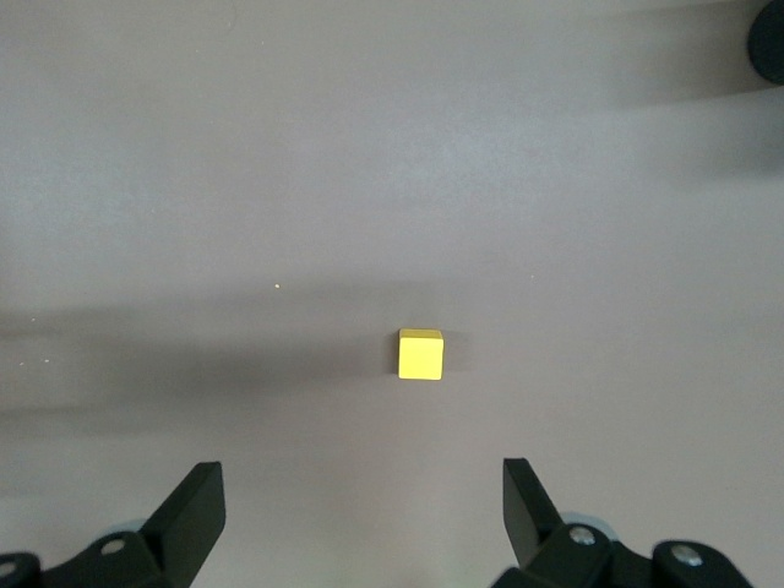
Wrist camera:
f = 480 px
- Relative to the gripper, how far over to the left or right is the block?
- It comes to 4.3 cm to the right.
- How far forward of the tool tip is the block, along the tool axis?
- That'd be 37.2 cm.
